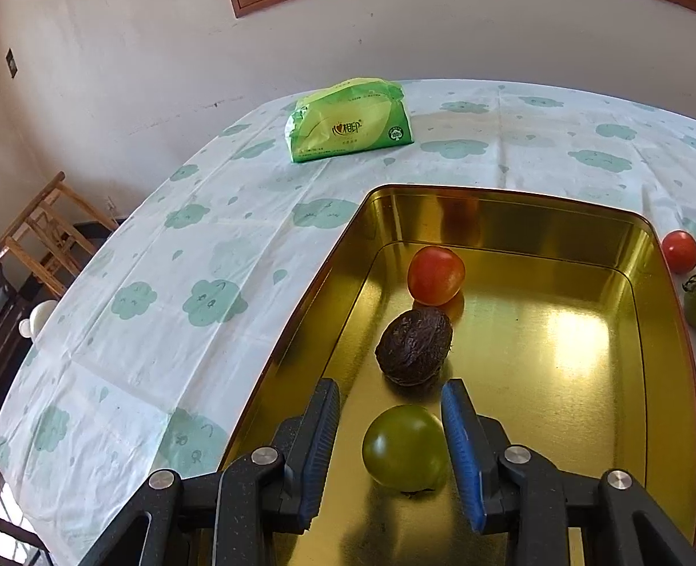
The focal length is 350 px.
What's the z-distance of the surface at (400, 223) from the camera?
=> 0.227 m.
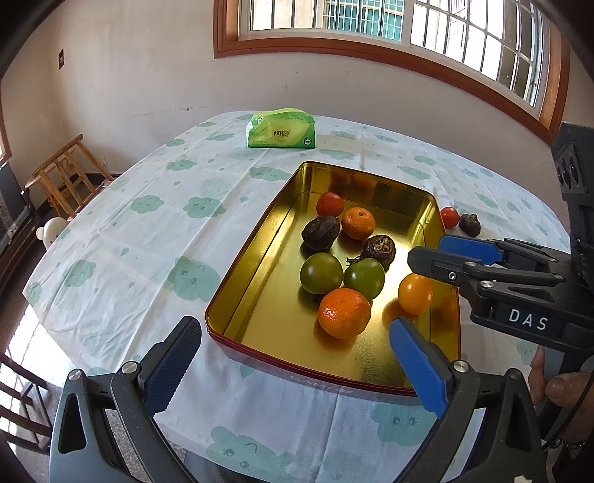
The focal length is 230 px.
What's the z-distance of the surface at (233, 215) from the camera?
=> 0.273 m.
